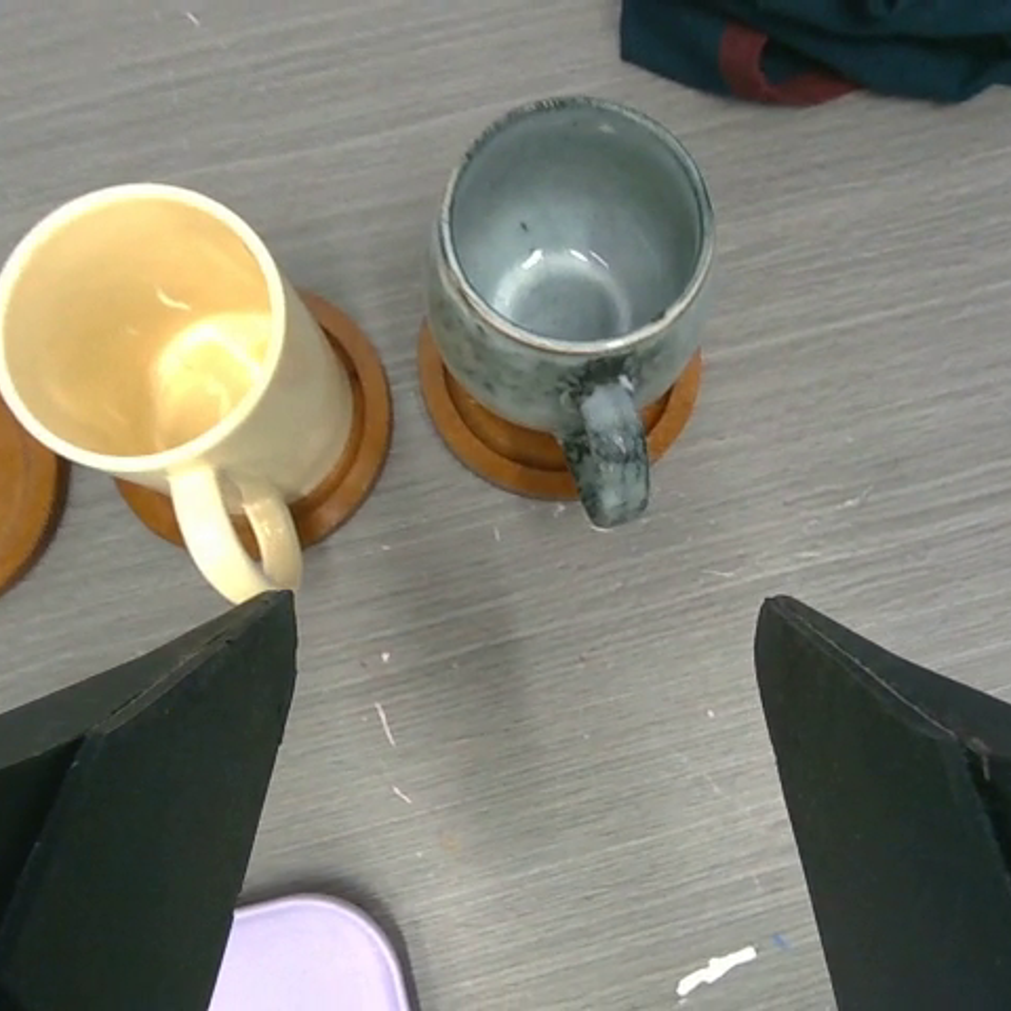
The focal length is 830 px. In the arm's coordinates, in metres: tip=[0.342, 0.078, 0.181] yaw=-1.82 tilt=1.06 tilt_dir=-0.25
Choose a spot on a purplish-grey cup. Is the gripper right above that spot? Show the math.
Purplish-grey cup: at (576, 220)
Going straight down, the gripper lands at: (526, 645)
Offset right in the image ~ 0.018 m
Offset up in the image ~ 0.153 m
Image right, in the arm's axes = (cos(yaw), sin(yaw)) = (cos(-1.82), sin(-1.82)) = (-0.247, -0.969)
Image up, in the arm's axes = (-sin(yaw), cos(yaw)) = (0.969, -0.247)
Move = offset right * image right + offset up * image up = 0.018 * (-0.247, -0.969) + 0.153 * (0.969, -0.247) = (0.144, -0.055) m
Goal = tip + move = (0.342, 0.078) + (0.144, -0.055) = (0.486, 0.023) m
Length of the move = sqrt(0.144**2 + (-0.055)**2) = 0.154 m
Lined up (within 0.02 m)? 0.154 >= 0.02, so no
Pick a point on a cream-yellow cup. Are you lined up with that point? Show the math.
Cream-yellow cup: at (154, 346)
Going straight down, the gripper lands at: (526, 645)
Offset right in the image ~ -0.134 m
Offset up in the image ~ 0.105 m
Image right, in the arm's axes = (cos(yaw), sin(yaw)) = (cos(-1.82), sin(-1.82)) = (-0.247, -0.969)
Image up, in the arm's axes = (-sin(yaw), cos(yaw)) = (0.969, -0.247)
Move = offset right * image right + offset up * image up = -0.134 * (-0.247, -0.969) + 0.105 * (0.969, -0.247) = (0.135, 0.104) m
Goal = tip + move = (0.342, 0.078) + (0.135, 0.104) = (0.477, 0.182) m
Length of the move = sqrt(0.135**2 + 0.104**2) = 0.170 m
Lined up (within 0.02 m)? 0.170 >= 0.02, so no
